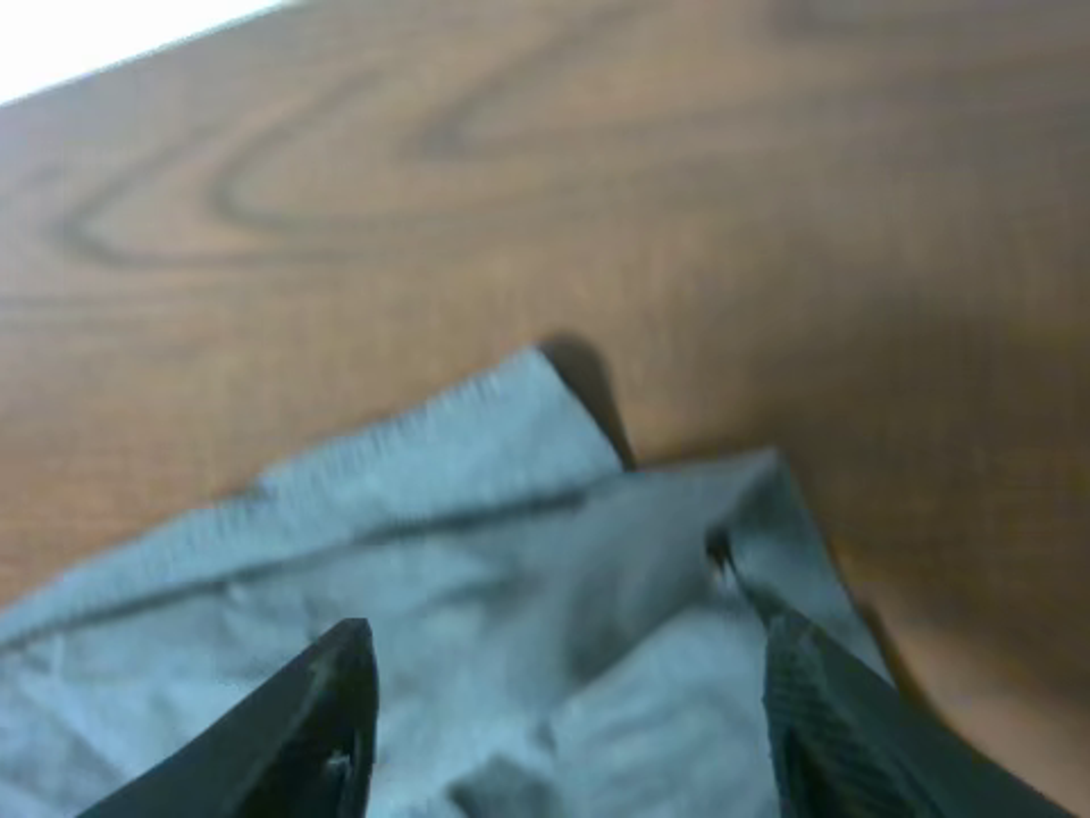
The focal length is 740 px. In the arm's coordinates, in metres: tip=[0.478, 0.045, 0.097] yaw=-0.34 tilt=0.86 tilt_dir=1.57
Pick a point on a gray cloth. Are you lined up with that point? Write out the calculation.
Gray cloth: pixel (464, 526)
Going straight down, the gripper lands at: (712, 683)
Error right in the image ≈ -0.071 m
Error up in the image ≈ 0.045 m
Image right, in the arm's axes = (cos(yaw), sin(yaw)) = (cos(-0.34), sin(-0.34)) = (0.943, -0.333)
Image up, in the arm's axes = (-sin(yaw), cos(yaw)) = (0.333, 0.943)
Move = error right × image right + error up × image up = -0.071 × (0.943, -0.333) + 0.045 × (0.333, 0.943) = (-0.052, 0.066) m
Target = tip + move = (0.478, 0.045) + (-0.052, 0.066) = (0.426, 0.111) m
Distance to move = √((-0.052)² + 0.066²) = 0.084 m
Lined up (within 0.02 m)? 0.084 ≥ 0.02, so no
